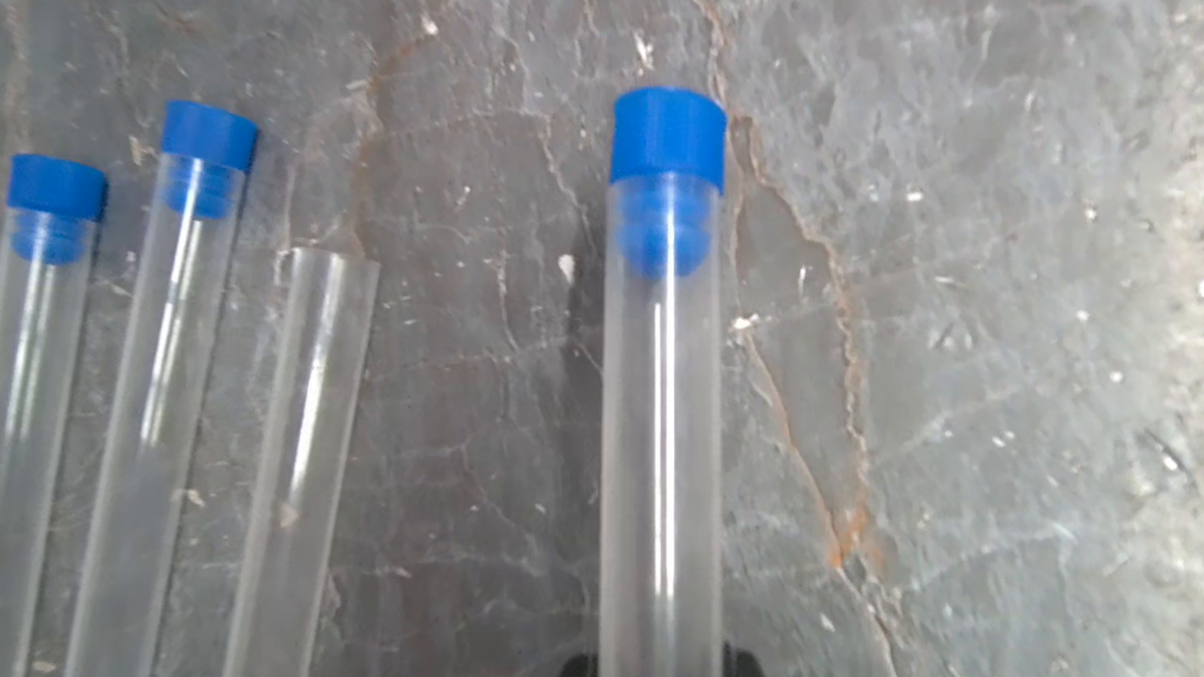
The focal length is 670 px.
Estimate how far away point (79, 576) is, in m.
0.147
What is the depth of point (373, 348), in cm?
13.4
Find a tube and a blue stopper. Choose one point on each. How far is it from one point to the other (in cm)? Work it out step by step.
Tube: pixel (335, 286), depth ≈ 13.4 cm
Blue stopper: pixel (54, 198), depth ≈ 14.5 cm
Offset in the image plane ≈ 6.9 cm
Depth offset = 14.5 − 13.4 = 1.1 cm
Total distance = √(offset in the image plane² + depth offset²) = √(6.9² + 1.1²) = 7.0 cm
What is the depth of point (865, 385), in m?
0.110
